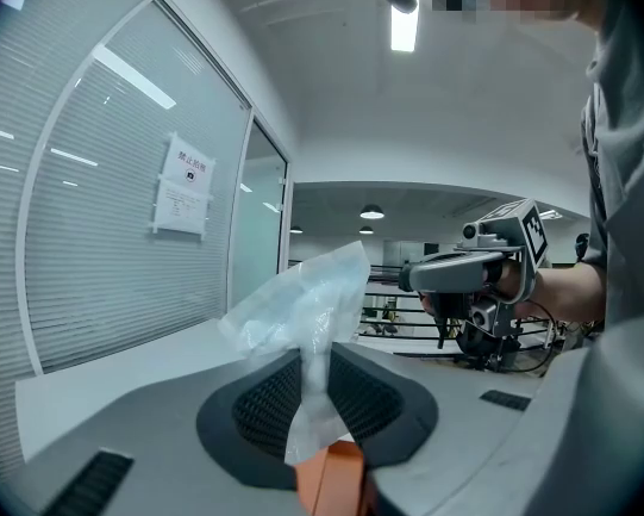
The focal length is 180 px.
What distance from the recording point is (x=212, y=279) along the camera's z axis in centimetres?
102.3

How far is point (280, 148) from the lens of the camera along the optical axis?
178.1 cm

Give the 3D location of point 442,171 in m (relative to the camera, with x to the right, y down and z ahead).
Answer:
(1.534, -1.095, 1.914)

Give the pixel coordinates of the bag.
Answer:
[305,302]

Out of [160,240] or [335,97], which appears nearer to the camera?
[160,240]

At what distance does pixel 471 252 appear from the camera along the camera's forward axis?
0.174 meters

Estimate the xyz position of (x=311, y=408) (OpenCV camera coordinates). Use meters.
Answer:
(-0.006, 0.098, 0.098)

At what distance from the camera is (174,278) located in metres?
0.746

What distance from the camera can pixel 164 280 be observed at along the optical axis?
0.690m

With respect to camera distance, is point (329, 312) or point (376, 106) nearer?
point (329, 312)

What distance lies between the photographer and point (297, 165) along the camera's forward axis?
224.2 cm

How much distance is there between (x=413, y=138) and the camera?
1961 millimetres

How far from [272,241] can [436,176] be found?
216.2 cm

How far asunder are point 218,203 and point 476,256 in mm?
1238

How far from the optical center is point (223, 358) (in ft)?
1.943

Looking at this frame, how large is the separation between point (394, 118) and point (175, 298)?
3013 millimetres

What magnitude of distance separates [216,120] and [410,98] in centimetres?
264.4

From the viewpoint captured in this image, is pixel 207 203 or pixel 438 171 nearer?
pixel 207 203
